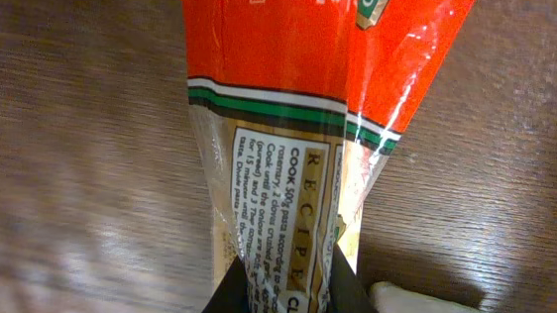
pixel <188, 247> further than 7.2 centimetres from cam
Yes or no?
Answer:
yes
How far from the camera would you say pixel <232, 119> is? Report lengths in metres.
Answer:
0.070 metres
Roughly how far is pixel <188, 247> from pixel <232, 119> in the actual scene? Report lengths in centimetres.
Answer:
10.0 centimetres
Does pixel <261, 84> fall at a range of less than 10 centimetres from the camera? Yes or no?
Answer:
yes
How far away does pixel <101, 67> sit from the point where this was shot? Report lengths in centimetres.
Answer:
13.9 centimetres
